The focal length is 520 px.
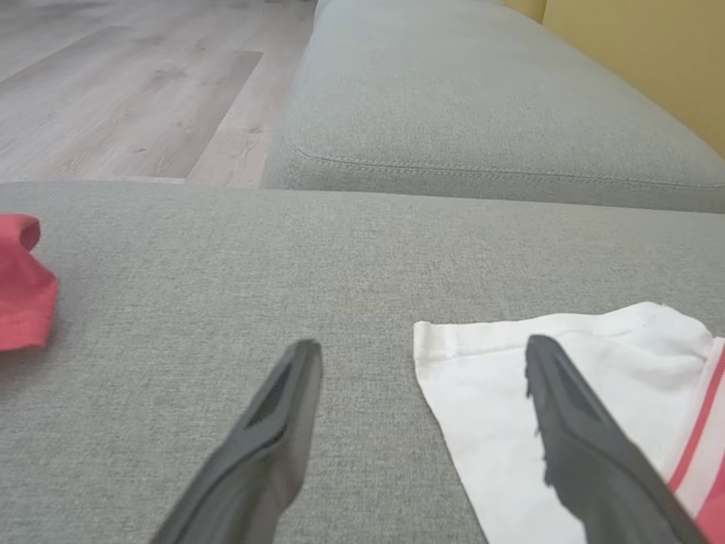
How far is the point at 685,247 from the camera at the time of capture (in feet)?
1.058

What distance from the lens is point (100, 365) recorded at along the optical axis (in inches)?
8.75

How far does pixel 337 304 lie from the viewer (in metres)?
0.258

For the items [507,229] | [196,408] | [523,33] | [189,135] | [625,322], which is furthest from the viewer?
[189,135]

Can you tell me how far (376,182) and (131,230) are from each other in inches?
10.44

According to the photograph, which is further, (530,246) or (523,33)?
(523,33)

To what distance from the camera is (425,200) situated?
0.382 m

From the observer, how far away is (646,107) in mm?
685

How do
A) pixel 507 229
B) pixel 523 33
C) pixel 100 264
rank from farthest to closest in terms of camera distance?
pixel 523 33 > pixel 507 229 > pixel 100 264

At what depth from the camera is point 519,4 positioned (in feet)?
5.160

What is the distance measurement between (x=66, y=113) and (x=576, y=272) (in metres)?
1.616

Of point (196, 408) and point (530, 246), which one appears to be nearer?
point (196, 408)

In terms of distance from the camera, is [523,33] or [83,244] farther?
[523,33]

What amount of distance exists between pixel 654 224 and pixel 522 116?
27.7 cm

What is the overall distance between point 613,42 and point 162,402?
109.8 centimetres

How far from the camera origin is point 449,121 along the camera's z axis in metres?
0.573

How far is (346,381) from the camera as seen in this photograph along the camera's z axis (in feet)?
0.701

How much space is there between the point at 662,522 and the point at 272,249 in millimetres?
265

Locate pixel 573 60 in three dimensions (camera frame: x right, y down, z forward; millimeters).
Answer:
(358, -359, 865)

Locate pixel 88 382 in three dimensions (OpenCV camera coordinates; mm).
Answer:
(-108, 44, 214)

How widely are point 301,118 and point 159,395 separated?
17.84 inches

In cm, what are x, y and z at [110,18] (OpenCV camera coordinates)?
(-117.9, -119.3, 262.9)

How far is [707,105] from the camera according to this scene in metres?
0.703
